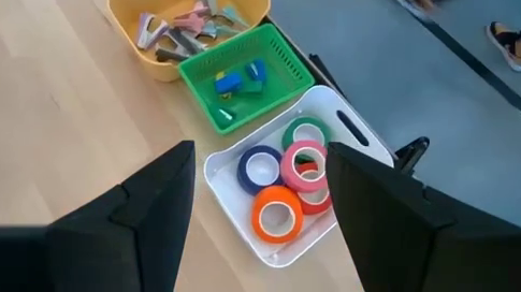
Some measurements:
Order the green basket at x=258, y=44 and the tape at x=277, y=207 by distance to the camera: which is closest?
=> the tape
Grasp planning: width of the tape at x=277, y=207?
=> around 5.8 cm
